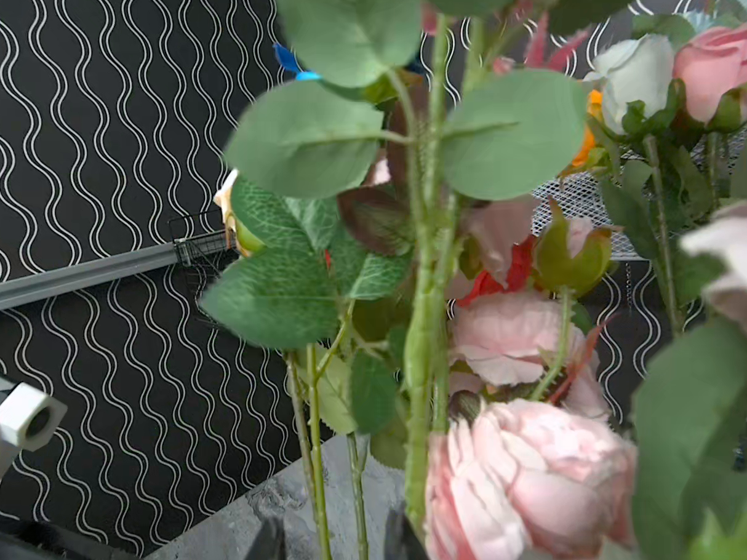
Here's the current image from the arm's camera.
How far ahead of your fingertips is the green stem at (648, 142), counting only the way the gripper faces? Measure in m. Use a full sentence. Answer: Ignoring sideways offset, the green stem at (648, 142) is ahead of the fingertips along the approach axis by 0.223 metres.
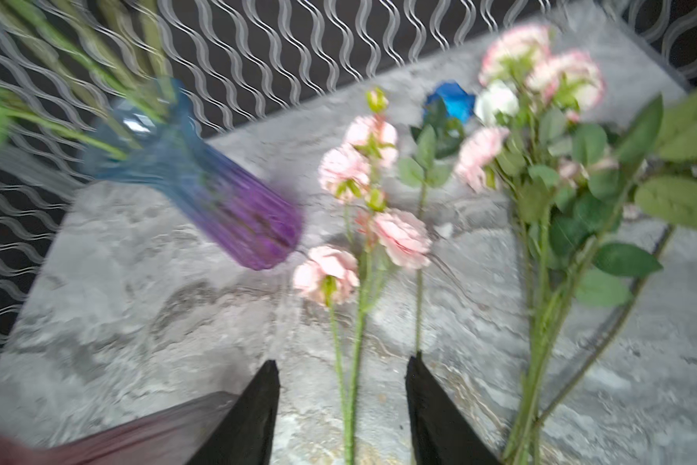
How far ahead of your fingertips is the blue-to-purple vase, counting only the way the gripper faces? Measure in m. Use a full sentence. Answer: Ignoring sideways offset, the blue-to-purple vase is ahead of the fingertips along the approach axis by 0.216 metres.
